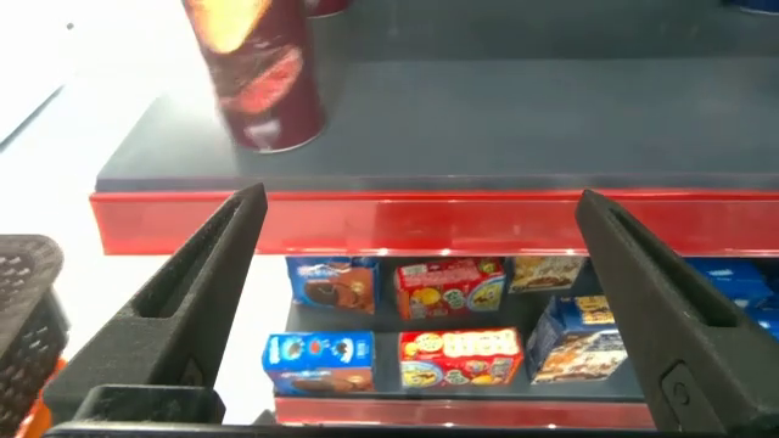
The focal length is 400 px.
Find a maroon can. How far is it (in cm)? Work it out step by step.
Pixel: (258, 73)
Endpoints: (212, 79), (312, 64)
Size in pixels = √((312 - 212)² + (79 - 64)²) = 101 px
Actual size ≈ 5.7 cm
Depth = focal length · actual size / size in pixels = 400 · 5.7 / 101 = 22.6 cm
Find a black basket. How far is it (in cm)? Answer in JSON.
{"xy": [24, 316], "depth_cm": 25.5}
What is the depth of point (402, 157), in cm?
24.9
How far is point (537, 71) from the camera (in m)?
0.31
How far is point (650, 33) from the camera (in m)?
0.35
